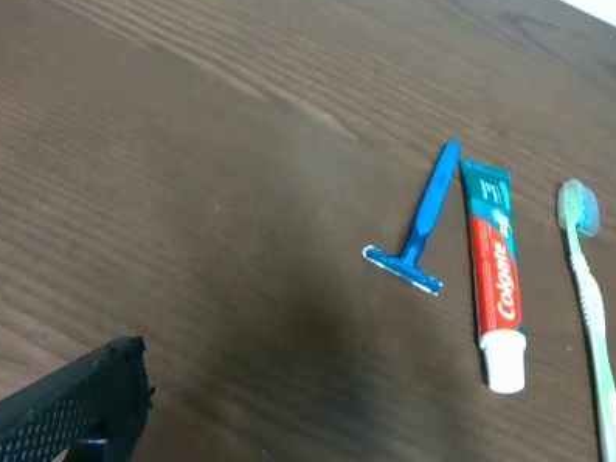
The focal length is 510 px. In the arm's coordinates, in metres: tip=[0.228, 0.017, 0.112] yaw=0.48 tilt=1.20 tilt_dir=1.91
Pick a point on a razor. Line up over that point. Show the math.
Razor: pixel (421, 219)
Going straight down, the gripper lands: below the image
Offset right in the image ≈ 0.071 m
Offset up in the image ≈ 0.136 m
Image right, in the arm's axes = (cos(yaw), sin(yaw)) = (cos(0.48), sin(0.48)) = (0.887, 0.462)
Image up, in the arm's axes = (-sin(yaw), cos(yaw)) = (-0.462, 0.887)
Move = offset right × image right + offset up × image up = 0.071 × (0.887, 0.462) + 0.136 × (-0.462, 0.887) = (0.000, 0.153) m
New position = tip + move = (0.228, 0.017) + (0.000, 0.153) = (0.228, 0.170) m
Length of the move = √(0.000² + 0.153²) = 0.153 m
Already lined up (within 0.02 m)? 0.153 ≥ 0.02, so no
